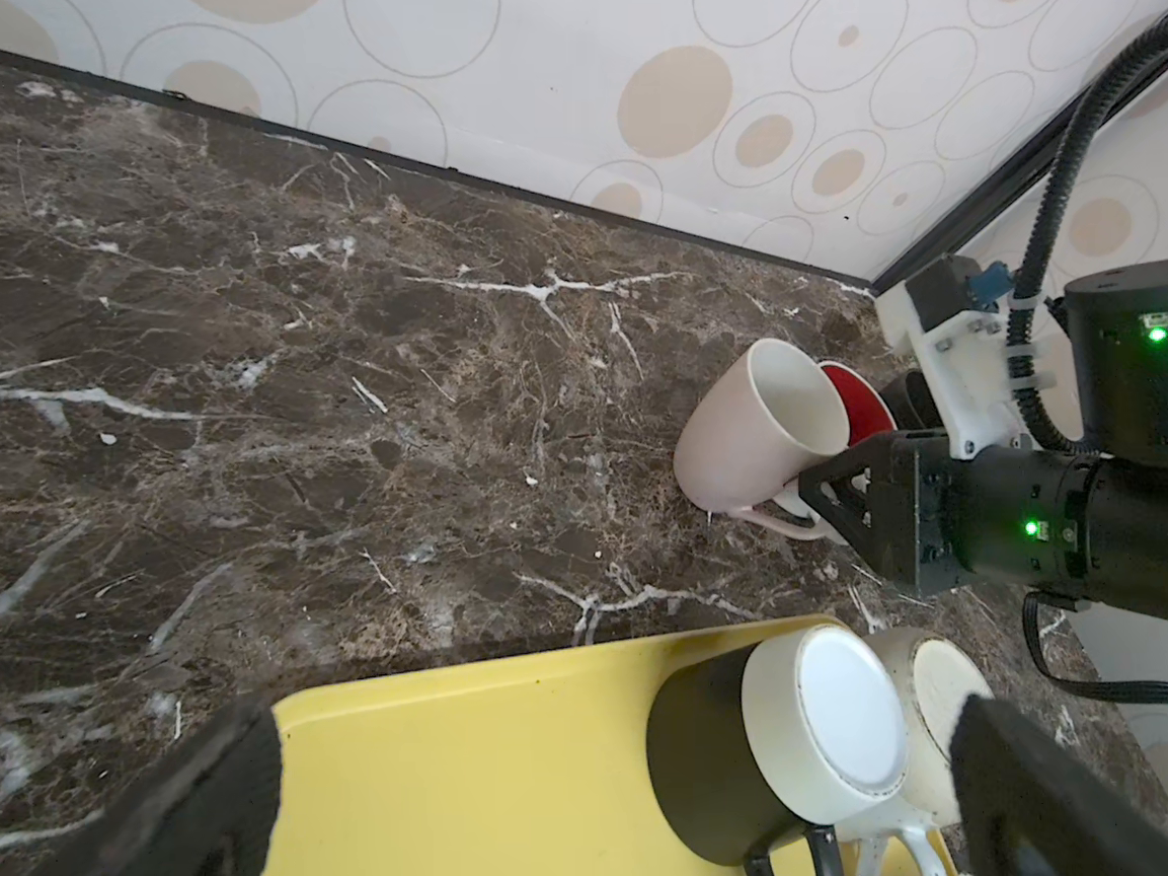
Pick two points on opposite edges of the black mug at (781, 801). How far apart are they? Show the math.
Actual span ≈ 11.4 cm
Endpoints: (677, 836), (904, 760)
Span in pixels = √((904 − 677)² + (836 − 760)²) = 239 px
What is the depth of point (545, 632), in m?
0.361
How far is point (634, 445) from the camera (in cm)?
47.2
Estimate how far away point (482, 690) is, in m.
0.322
